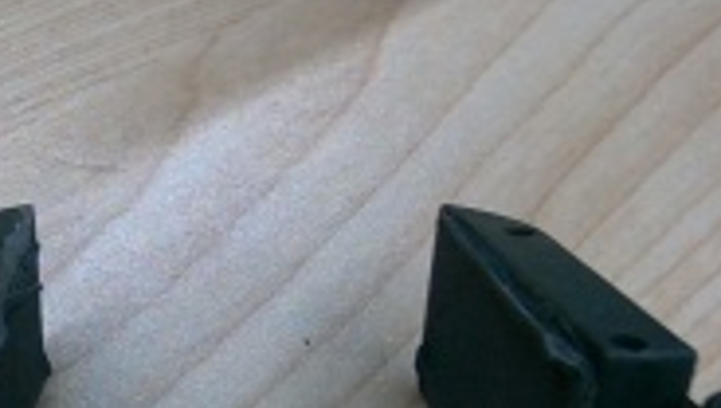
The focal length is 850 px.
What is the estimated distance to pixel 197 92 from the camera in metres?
0.130

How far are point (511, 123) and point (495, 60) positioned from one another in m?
0.013

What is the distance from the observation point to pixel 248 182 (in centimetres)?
12.3

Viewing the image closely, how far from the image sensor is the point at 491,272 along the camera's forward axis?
0.089 meters

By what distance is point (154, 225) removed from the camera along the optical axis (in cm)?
11.5

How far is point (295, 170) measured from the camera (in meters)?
0.126

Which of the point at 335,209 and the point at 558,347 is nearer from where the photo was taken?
the point at 558,347

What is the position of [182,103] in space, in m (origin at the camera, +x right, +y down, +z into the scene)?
(-0.027, -0.015, 0.128)

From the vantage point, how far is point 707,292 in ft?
0.426

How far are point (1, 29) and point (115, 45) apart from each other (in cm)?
1.8

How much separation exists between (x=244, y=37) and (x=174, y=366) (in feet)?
0.190

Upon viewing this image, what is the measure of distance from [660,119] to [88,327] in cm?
9.5

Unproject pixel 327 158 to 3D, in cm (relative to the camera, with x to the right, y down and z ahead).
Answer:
(-0.5, -0.6, 12.8)

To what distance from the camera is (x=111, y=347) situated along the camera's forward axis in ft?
0.341

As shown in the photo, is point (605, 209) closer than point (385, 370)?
No

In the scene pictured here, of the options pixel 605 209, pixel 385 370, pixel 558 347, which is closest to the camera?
pixel 558 347

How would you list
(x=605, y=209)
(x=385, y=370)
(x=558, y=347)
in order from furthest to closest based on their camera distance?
(x=605, y=209) > (x=385, y=370) > (x=558, y=347)

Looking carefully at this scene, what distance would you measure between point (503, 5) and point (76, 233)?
0.271ft

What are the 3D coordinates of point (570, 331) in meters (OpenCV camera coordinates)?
(0.018, 0.011, 0.079)

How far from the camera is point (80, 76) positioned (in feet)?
0.415

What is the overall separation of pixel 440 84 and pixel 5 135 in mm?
67

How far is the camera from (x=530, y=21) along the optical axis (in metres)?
0.153

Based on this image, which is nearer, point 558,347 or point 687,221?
point 558,347
